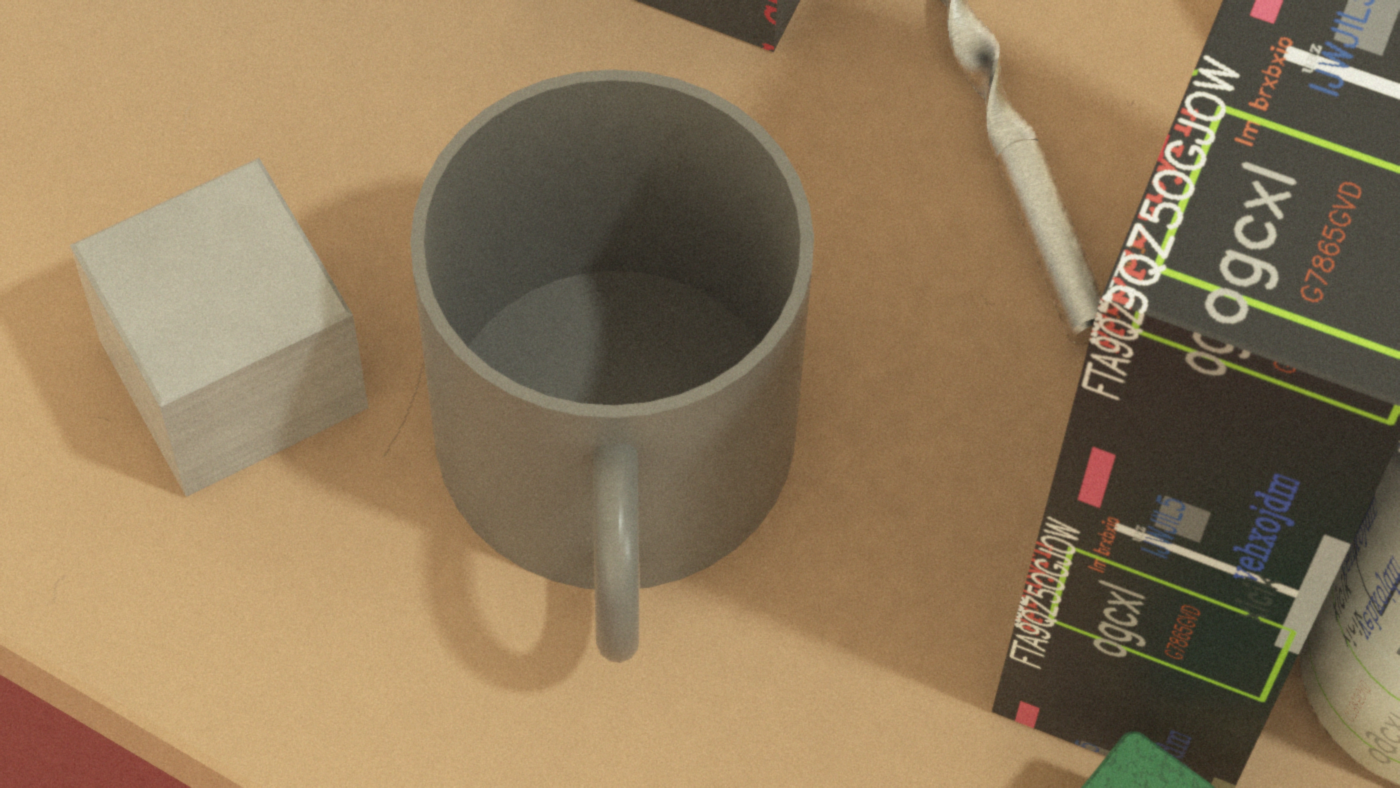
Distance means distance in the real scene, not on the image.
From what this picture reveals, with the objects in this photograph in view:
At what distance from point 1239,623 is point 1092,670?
0.184ft

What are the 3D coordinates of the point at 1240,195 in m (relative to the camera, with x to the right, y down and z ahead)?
(0.100, -0.037, 0.584)

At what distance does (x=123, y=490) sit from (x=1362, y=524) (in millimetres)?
300

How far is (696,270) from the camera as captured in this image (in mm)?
793

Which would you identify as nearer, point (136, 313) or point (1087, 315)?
point (136, 313)

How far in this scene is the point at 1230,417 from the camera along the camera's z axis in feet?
1.941

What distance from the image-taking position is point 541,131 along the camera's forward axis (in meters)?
0.738

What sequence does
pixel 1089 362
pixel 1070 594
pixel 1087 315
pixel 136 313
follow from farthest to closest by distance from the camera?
pixel 1087 315, pixel 136 313, pixel 1070 594, pixel 1089 362

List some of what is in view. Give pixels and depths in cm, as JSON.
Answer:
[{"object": "mug", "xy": [613, 303], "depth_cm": 79.9}]

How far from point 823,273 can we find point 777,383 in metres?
0.100

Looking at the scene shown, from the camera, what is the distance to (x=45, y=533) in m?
0.771

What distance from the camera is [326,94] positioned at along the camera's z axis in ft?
2.727

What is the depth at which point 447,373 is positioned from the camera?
2.321 ft

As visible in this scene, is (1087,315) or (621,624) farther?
(1087,315)

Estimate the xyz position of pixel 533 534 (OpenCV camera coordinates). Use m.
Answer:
(-0.040, 0.033, 0.747)

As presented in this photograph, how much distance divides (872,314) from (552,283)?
0.269ft

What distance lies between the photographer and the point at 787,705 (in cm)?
75.3

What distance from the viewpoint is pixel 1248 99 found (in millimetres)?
594
